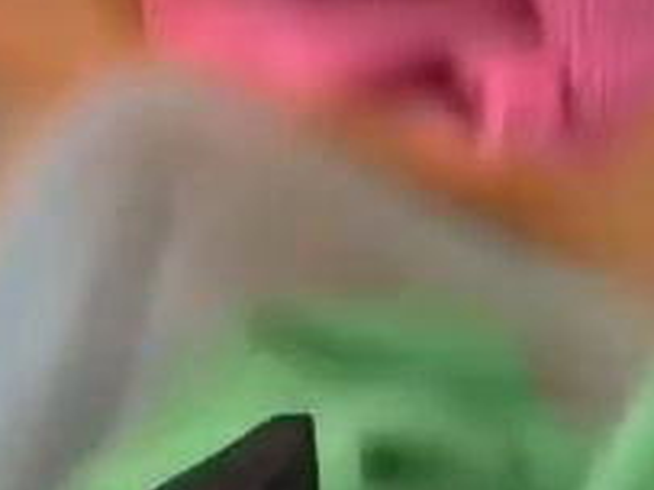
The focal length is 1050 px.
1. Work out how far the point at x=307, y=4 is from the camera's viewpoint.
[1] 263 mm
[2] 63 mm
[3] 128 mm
1
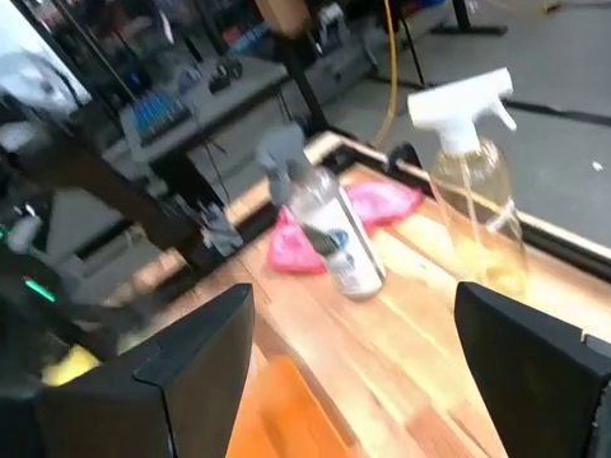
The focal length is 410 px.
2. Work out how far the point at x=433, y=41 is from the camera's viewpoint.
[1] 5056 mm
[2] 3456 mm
2
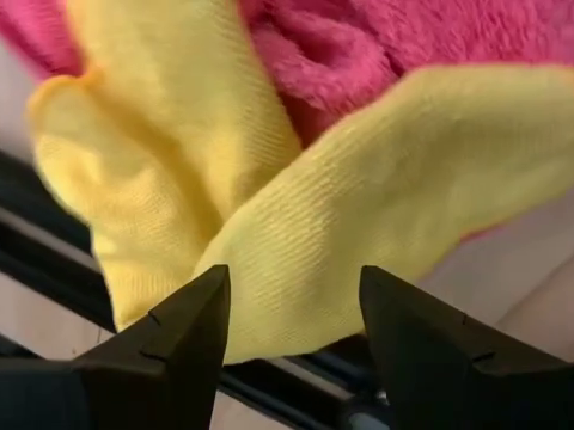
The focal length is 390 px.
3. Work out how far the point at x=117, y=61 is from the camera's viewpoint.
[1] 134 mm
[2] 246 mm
1
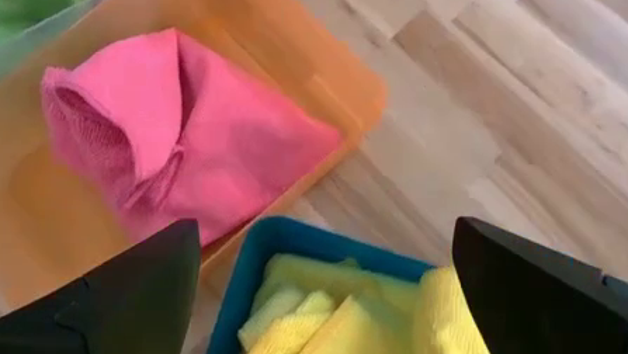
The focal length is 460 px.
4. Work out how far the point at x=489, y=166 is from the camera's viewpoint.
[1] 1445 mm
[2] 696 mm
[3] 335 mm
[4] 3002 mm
3
